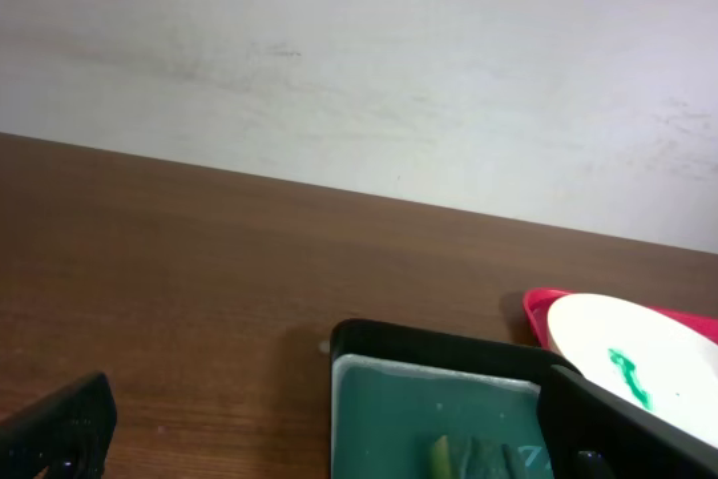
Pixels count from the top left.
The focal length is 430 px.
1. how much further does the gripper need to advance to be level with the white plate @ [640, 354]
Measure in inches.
10
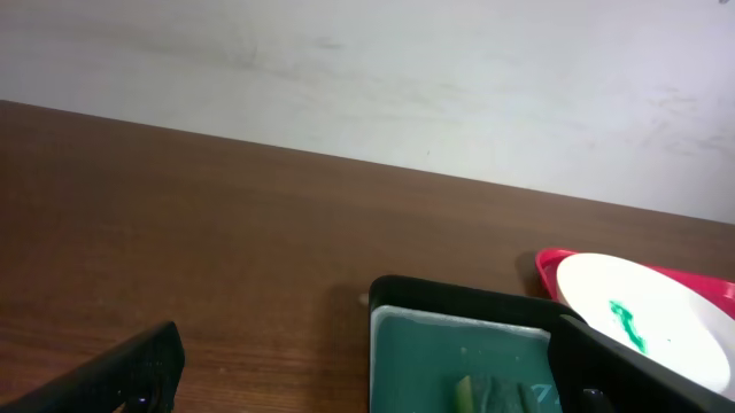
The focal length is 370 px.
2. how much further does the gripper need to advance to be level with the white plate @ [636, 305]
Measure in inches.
10
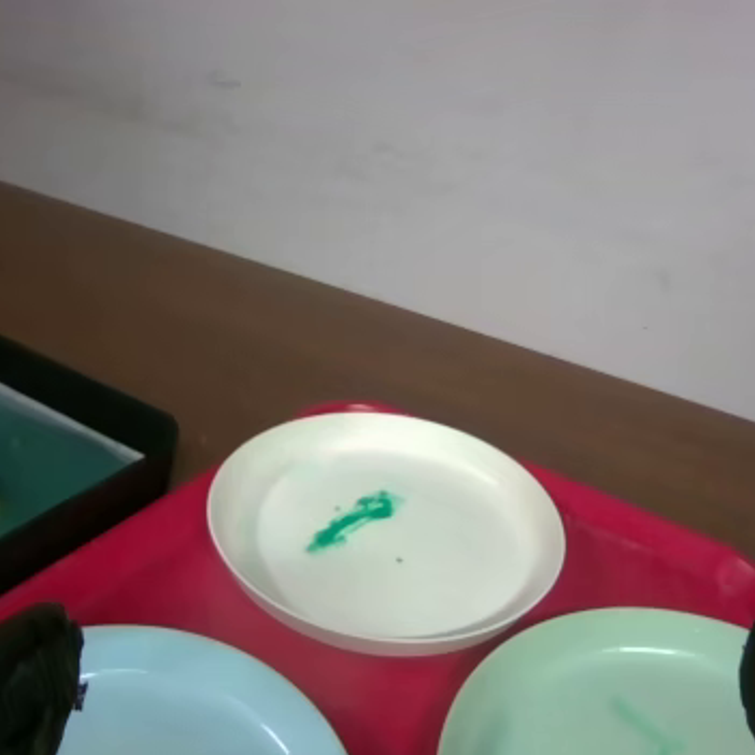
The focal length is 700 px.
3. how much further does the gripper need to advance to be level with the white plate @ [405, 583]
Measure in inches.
8
